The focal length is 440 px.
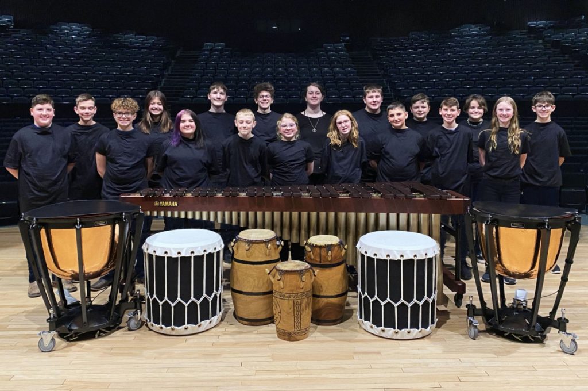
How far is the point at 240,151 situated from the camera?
3795 mm

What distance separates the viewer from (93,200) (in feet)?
9.29

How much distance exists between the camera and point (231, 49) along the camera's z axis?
577 inches

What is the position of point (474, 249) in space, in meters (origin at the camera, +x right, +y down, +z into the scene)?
(1.09, 0.33, 2.65)

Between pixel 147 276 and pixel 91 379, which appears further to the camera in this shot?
pixel 147 276

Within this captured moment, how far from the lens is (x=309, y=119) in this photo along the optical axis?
4.50 m

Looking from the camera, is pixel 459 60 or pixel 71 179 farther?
pixel 459 60

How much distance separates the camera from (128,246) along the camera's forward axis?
2816mm

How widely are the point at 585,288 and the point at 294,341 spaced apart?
95.8 inches

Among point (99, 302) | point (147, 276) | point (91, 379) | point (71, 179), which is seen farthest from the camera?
point (71, 179)

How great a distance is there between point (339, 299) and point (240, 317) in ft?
2.14

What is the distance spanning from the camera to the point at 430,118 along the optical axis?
9891mm

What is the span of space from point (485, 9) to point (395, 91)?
7.03m

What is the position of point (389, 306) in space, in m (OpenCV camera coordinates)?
(0.56, 0.66, 2.59)

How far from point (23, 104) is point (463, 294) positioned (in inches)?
387

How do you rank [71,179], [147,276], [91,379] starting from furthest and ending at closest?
[71,179], [147,276], [91,379]

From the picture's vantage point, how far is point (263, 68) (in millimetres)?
12242

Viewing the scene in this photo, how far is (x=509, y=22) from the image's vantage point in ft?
50.1

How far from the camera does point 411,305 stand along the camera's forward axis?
8.41 feet

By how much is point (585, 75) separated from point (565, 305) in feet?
32.2

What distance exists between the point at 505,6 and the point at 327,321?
1605 centimetres

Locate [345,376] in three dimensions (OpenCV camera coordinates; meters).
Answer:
(0.26, 0.91, 2.20)

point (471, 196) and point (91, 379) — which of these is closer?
point (91, 379)
